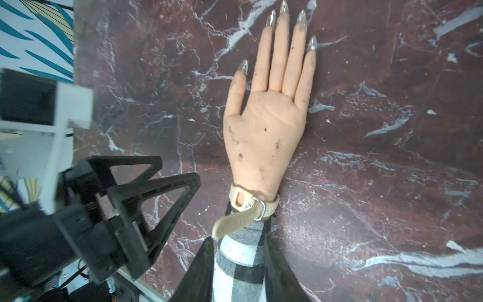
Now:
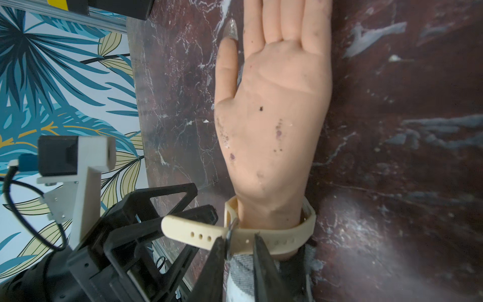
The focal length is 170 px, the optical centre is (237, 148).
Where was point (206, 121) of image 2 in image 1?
[192, 119]
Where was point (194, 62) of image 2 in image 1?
[188, 66]
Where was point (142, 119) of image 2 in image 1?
hidden
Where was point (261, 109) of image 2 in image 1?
[265, 129]
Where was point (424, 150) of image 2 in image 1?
[333, 165]
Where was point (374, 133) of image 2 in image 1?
[315, 154]
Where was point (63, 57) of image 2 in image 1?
out of view
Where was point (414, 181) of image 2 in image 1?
[327, 179]
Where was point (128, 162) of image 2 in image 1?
hidden
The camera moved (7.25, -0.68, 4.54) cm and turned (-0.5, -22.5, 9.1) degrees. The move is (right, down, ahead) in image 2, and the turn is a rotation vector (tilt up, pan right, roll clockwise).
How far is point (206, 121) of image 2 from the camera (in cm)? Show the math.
Same point in image 1: (192, 119)
Lens distortion: small
Without the rotation = (192, 119) rotated by (0.5, 22.5, -9.1) degrees = (256, 120)
Parallax in x = 256 - 206 = 50 px
Pixels from centre = 256 - 237 = 19 px
Depth = (focal length × move right - pixels from centre × move ahead) / parallax = (170 × 7.25 - 19 × 4.54) / 50 = (1232.5 - 86.26) / 50 = 1146.24 / 50 = 22.9 cm
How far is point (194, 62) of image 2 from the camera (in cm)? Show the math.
Same point in image 1: (188, 66)
Lens distortion: small, but non-square pixels can throw off triangulation
Depth ≈ 23.8 cm
